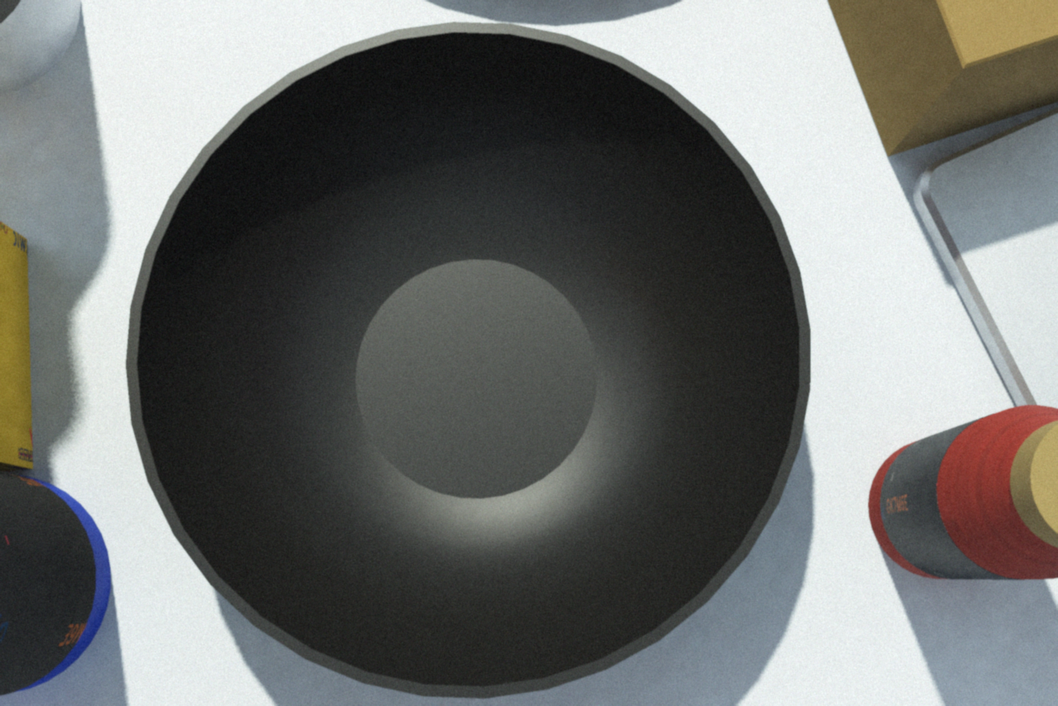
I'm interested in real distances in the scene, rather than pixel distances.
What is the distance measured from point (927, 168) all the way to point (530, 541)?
6.57 inches

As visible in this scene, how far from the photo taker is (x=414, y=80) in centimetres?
39.9

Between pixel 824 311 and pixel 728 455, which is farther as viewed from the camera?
pixel 824 311

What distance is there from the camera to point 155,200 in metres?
0.437

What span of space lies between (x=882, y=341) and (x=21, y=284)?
26.4cm

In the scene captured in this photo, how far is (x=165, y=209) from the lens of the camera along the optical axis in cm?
37.4

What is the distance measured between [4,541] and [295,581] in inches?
3.14

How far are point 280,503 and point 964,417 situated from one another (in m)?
0.207

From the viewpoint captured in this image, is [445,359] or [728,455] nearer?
[728,455]

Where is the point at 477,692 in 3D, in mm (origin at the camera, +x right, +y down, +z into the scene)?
(-13, 86, 354)

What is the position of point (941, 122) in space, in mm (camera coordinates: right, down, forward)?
(123, -69, 417)

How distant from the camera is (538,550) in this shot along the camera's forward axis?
0.409 metres

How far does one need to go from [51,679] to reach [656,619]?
0.184m

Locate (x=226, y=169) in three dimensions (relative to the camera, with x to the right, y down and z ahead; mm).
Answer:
(-83, -51, 386)

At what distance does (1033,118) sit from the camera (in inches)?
16.98

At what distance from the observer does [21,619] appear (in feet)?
1.141

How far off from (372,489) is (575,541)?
0.063 meters

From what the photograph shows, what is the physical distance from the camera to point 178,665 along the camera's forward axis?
415 millimetres

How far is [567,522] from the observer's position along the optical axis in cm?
41.3

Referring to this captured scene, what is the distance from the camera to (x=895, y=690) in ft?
1.358

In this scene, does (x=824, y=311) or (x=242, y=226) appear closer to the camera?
(x=242, y=226)
